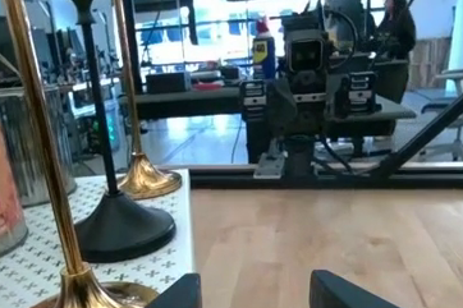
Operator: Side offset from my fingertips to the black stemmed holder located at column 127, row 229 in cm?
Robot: Roughly 6.2 cm to the left.
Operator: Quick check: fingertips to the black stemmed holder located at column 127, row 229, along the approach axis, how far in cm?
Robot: 12.8 cm from the fingertips.
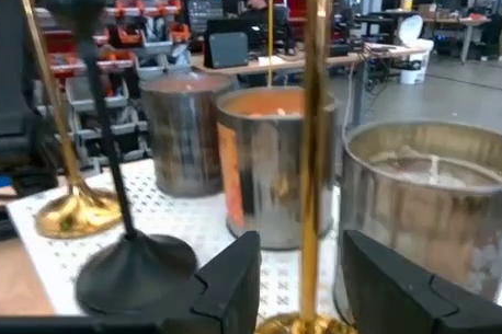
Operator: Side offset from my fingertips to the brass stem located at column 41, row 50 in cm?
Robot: Roughly 15.0 cm to the left.
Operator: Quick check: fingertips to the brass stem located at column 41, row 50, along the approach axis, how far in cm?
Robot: 13.7 cm from the fingertips.
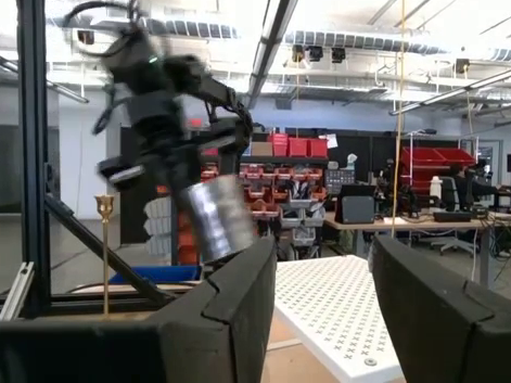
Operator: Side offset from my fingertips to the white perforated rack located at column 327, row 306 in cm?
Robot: Roughly 3.1 cm to the right.
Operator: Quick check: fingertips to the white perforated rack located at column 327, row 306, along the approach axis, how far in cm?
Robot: 21.7 cm from the fingertips.
